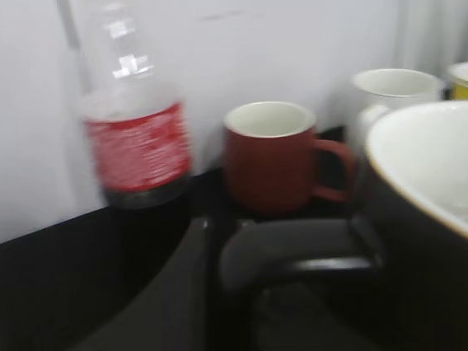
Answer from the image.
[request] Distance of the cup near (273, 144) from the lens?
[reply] 351 millimeters.
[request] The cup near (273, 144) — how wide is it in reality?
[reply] 112 millimeters.
